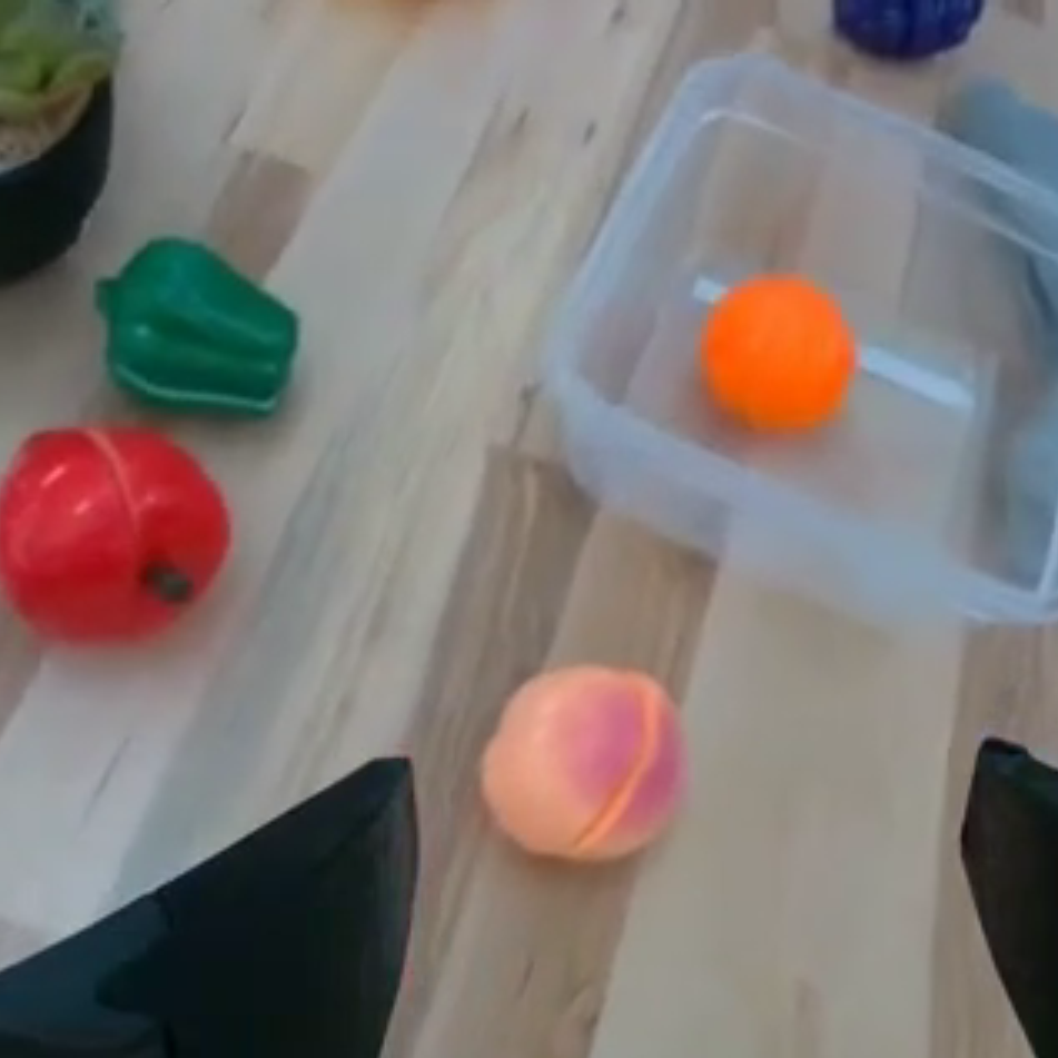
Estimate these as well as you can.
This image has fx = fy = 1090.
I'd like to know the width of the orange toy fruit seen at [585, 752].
0.052 m, roughly.

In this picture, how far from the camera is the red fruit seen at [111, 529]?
Around 0.265 m.

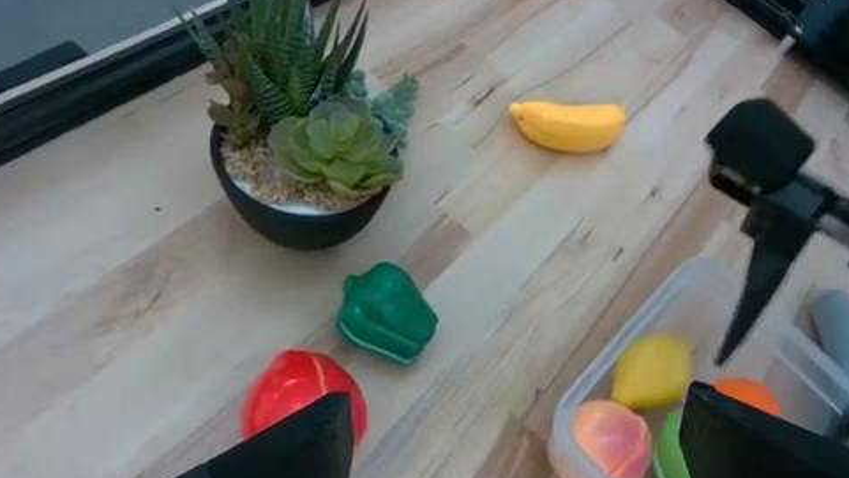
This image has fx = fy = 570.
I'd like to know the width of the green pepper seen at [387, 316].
0.054 m, roughly.

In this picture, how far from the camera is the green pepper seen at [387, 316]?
Around 0.309 m.

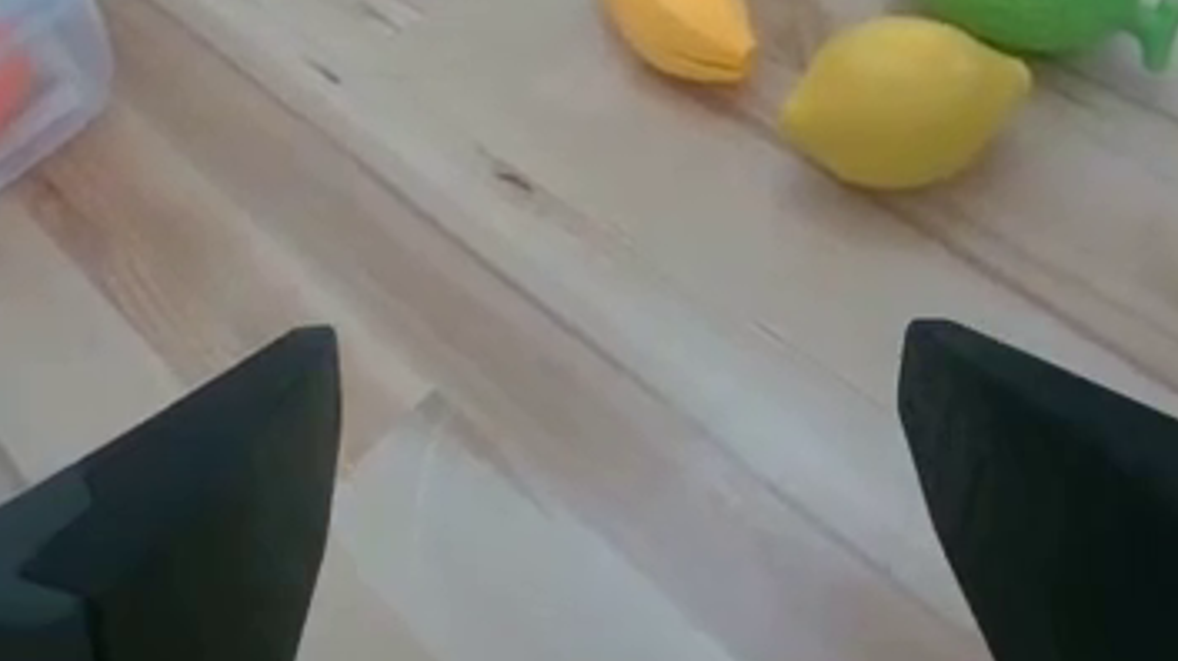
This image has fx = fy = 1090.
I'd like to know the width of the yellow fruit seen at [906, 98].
0.045 m, roughly.

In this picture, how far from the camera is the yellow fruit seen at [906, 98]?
Around 0.262 m.

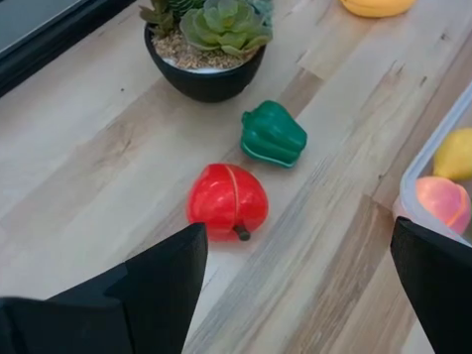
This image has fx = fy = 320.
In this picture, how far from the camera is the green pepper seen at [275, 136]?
Around 0.257 m.

